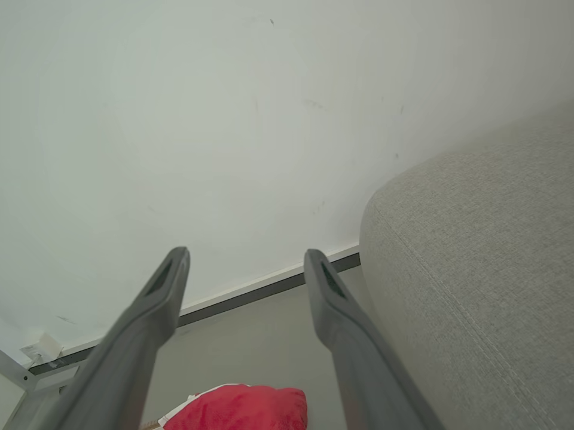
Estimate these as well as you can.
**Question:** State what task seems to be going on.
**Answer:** The gripper seems to be getting ready to pick up the item below it.

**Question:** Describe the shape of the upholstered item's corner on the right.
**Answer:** The corner is smoothly rounded.

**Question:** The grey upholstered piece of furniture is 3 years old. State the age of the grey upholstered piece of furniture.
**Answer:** The grey upholstered piece of furniture is 3 years old.

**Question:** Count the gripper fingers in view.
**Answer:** Two gripper fingers

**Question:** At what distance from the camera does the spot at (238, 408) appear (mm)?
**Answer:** As far as I can tell, the spot at (238, 408) is 404 mm from the camera.

